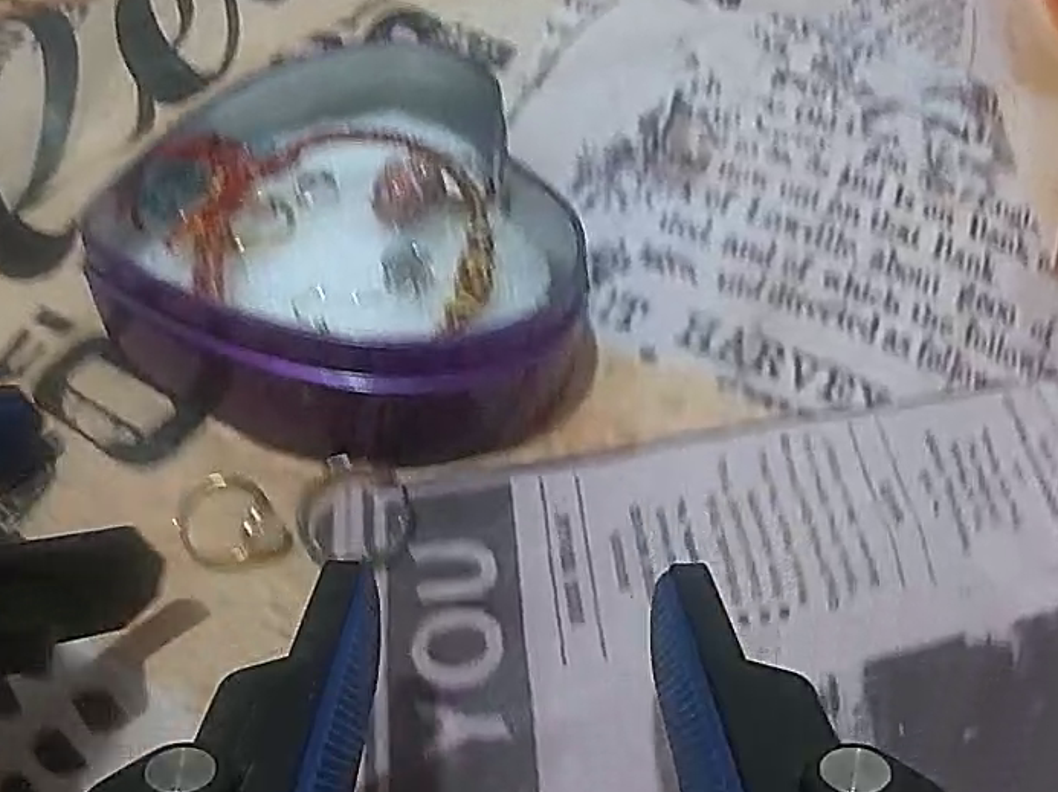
The real-world width of the purple heart-shaped tin is close to 9.9 cm.
From the viewpoint of this photo, the purple heart-shaped tin is 16.6 cm away.
The scene depth at the bedspread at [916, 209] is 21.9 cm.
